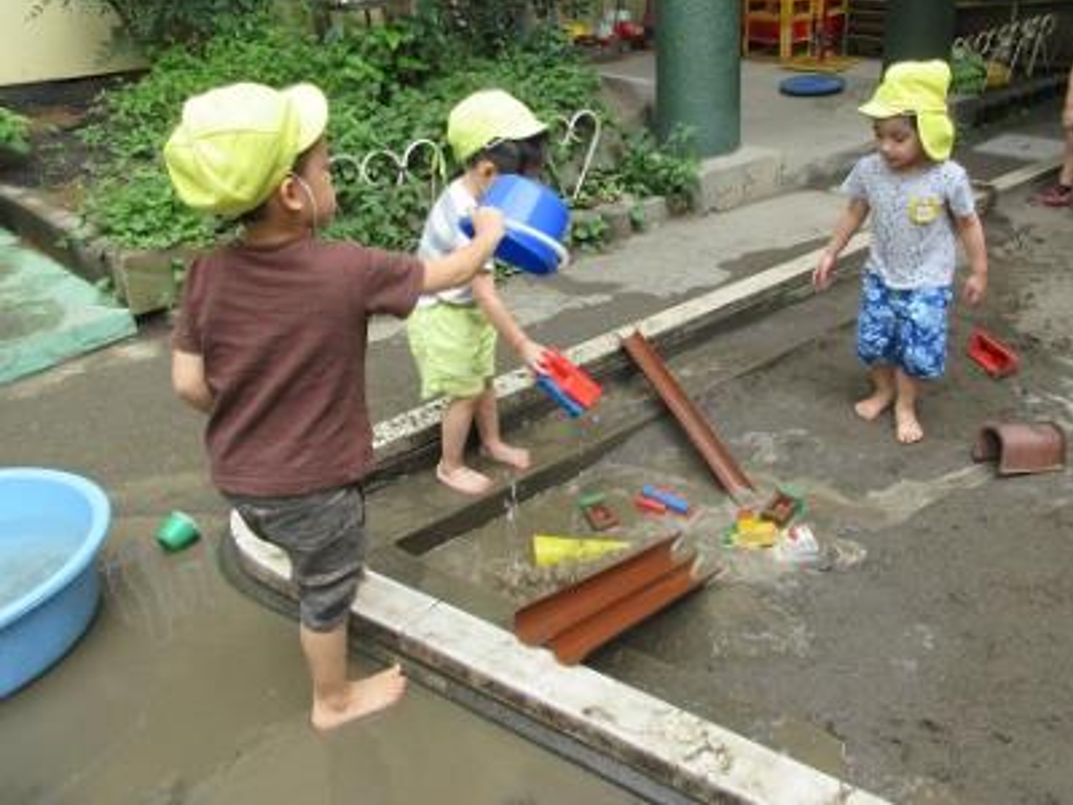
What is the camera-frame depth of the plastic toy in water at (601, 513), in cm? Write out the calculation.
Edges: (586, 495), (607, 531)
Real size parallel to the image plane ≈ 15.5 cm
Apparent size = √((607 - 586)² + (531 - 495)²) = 42 px
Focal length ≈ 970 px
Distance = focal length × real size / apparent size = 970 × 15.5 / 42 = 358.0 cm
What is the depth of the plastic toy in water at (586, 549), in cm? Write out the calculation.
Edges: (531, 546), (629, 546)
Real size parallel to the image plane ≈ 34.2 cm
Apparent size = 629 - 531 = 98 px
Distance = focal length × real size / apparent size = 970 × 34.2 / 98 = 338.5 cm
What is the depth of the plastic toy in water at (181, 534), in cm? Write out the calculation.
Edges: (156, 532), (200, 532)
Real size parallel to the image plane ≈ 15.6 cm
Apparent size = 200 - 156 = 44 px
Distance = focal length × real size / apparent size = 970 × 15.6 / 44 = 343.9 cm
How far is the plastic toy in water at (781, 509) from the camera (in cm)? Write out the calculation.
Edges: (792, 494), (773, 523)
Real size parallel to the image plane ≈ 12.9 cm
Apparent size = √((792 - 773)² + (523 - 494)²) = 35 px
Distance = focal length × real size / apparent size = 970 × 12.9 / 35 = 357.5 cm
